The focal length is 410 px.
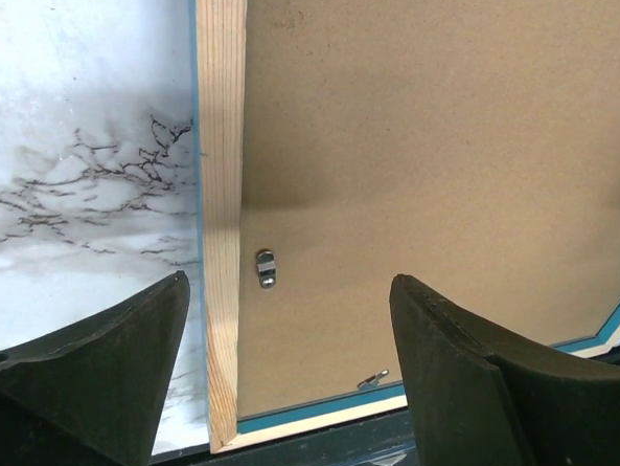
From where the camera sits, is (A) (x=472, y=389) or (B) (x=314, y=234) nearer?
(A) (x=472, y=389)

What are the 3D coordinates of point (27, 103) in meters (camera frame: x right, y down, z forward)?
(-0.089, -0.041, 0.127)

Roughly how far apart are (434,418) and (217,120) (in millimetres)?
111

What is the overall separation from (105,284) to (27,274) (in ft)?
0.093

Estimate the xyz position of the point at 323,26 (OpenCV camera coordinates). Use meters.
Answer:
(0.005, -0.072, 0.142)

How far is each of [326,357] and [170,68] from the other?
7.37 inches

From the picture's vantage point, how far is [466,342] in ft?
0.277

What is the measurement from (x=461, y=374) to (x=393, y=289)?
6.1 cm

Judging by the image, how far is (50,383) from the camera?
0.068 metres

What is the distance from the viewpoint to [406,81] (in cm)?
16.4

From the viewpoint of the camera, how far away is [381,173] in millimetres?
187

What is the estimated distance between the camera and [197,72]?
12.9 cm

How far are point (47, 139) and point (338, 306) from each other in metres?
0.158

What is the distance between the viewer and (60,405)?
7.1 centimetres

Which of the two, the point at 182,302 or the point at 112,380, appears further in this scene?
the point at 182,302

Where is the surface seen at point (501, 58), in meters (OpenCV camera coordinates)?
(0.081, -0.074, 0.172)

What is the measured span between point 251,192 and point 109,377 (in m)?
0.097

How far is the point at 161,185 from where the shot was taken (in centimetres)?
15.7

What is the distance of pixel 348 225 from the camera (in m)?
0.198

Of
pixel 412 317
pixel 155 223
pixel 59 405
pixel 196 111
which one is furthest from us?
pixel 155 223

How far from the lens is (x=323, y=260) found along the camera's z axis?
8.10 inches

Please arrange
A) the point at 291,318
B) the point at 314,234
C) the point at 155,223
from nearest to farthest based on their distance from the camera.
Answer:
the point at 155,223 → the point at 314,234 → the point at 291,318
